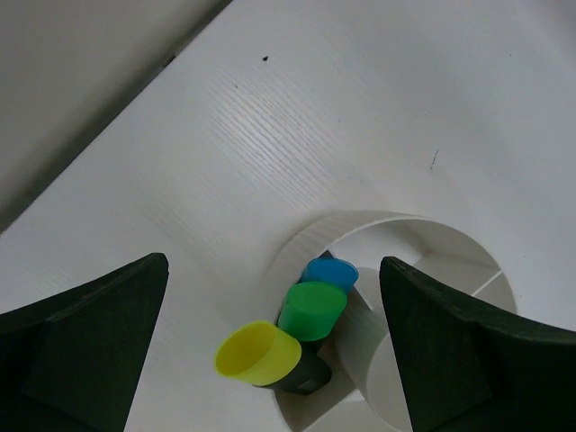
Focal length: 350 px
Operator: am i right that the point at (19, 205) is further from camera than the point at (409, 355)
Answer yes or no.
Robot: yes
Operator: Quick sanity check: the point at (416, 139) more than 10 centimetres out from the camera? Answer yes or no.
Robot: yes
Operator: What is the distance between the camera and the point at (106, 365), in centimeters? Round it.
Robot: about 10 centimetres
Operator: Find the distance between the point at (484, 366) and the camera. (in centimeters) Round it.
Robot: about 7 centimetres
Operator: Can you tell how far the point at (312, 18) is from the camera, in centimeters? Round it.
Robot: about 25 centimetres
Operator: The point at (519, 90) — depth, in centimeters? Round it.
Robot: about 29 centimetres
